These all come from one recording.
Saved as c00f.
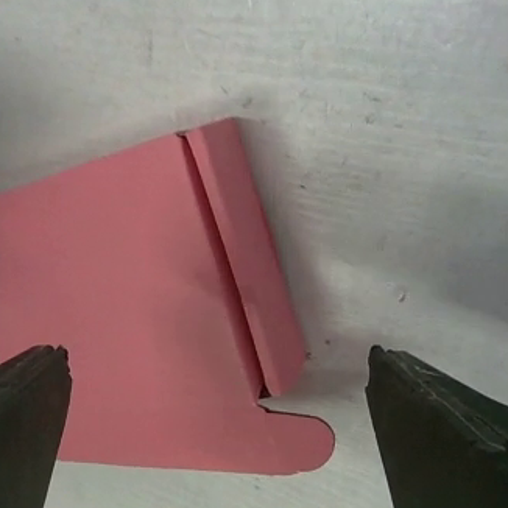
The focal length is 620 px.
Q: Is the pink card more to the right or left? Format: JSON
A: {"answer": "left"}
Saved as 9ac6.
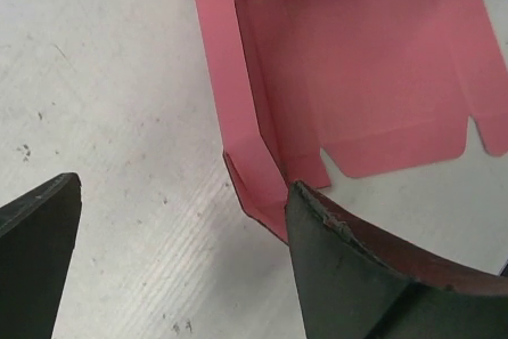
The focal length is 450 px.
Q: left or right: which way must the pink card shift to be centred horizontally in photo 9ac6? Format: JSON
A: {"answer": "left"}
